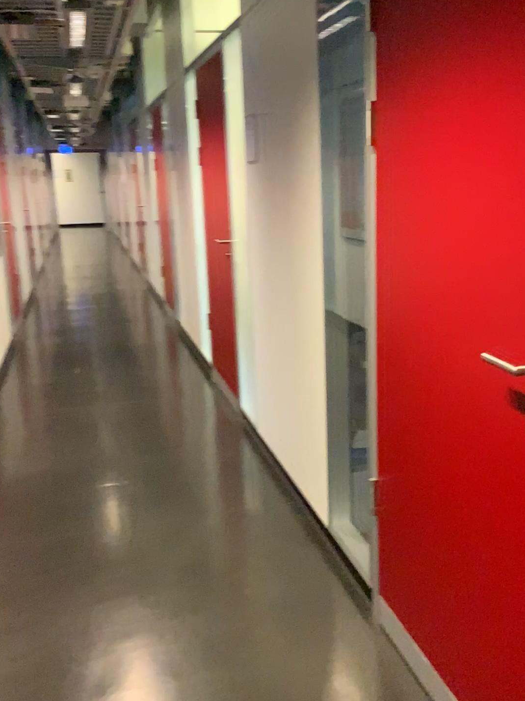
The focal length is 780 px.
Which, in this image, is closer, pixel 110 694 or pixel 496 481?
pixel 496 481

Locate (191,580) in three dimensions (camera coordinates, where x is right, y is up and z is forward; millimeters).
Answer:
(-259, -835, 2856)

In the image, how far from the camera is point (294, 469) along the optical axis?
3439 millimetres

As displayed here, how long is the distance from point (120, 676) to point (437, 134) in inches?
69.2

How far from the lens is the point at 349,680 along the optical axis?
2.26 metres

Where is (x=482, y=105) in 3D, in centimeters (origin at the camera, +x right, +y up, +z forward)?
(46, 51, 161)

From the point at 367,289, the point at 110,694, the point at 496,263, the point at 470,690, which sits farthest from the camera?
the point at 367,289

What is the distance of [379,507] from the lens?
244 cm

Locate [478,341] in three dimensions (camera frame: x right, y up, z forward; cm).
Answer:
(48, 2, 173)

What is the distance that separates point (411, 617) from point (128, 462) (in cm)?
212

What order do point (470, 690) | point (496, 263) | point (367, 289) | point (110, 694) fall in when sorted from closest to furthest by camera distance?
point (496, 263), point (470, 690), point (110, 694), point (367, 289)

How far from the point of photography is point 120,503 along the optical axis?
354 cm

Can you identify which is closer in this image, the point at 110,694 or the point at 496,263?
the point at 496,263

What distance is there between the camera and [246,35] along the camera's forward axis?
3.37m

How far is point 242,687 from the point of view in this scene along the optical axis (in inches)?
88.9

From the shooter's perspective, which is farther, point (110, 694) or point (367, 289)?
point (367, 289)

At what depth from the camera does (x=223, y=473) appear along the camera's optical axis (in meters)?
3.83

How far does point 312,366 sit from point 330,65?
1101mm

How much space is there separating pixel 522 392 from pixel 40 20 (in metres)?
3.59

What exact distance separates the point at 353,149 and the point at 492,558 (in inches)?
58.2

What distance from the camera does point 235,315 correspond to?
4.37 metres

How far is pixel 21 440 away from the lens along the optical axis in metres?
4.35

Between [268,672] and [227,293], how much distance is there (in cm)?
260
